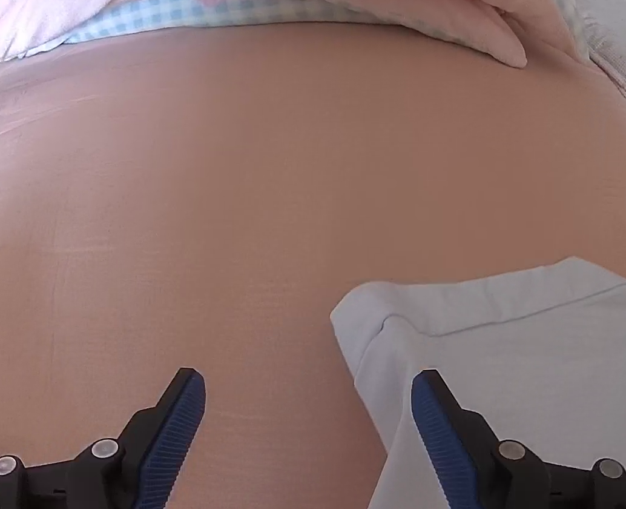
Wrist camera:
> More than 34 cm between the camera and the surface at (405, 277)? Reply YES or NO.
NO
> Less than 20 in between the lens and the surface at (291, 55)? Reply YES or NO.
YES
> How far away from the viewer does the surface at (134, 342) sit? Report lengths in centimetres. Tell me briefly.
The surface at (134, 342) has a depth from the camera of 20.7 cm.
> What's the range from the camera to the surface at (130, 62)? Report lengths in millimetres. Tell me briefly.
Looking through the camera, the surface at (130, 62) is about 379 mm away.
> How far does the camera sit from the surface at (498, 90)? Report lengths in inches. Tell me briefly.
From the lens, the surface at (498, 90) is about 13.5 in away.
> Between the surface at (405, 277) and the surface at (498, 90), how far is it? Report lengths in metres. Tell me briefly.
The surface at (405, 277) lies at a distance from the surface at (498, 90) of about 0.268 m.
